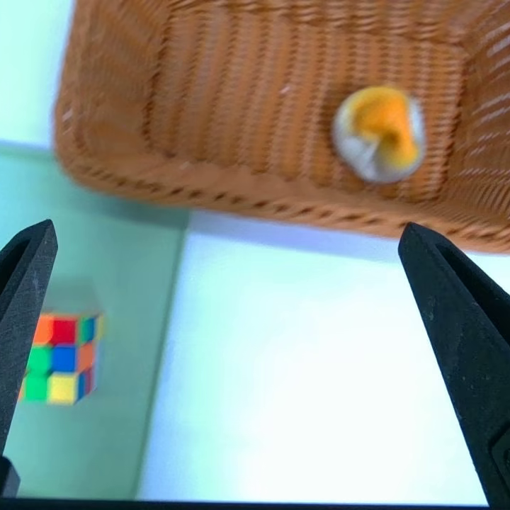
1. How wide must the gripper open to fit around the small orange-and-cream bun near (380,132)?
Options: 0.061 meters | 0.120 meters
0.061 meters
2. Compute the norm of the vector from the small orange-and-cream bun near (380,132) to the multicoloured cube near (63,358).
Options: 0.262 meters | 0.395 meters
0.262 meters
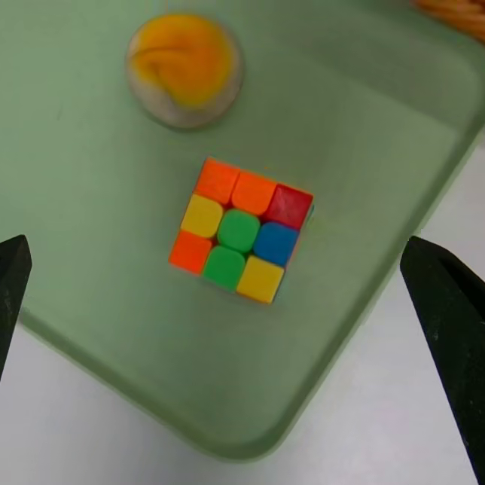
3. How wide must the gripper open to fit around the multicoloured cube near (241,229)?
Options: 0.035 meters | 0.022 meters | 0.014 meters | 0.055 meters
0.055 meters
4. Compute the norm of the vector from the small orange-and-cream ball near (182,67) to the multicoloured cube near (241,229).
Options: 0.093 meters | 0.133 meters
0.093 meters
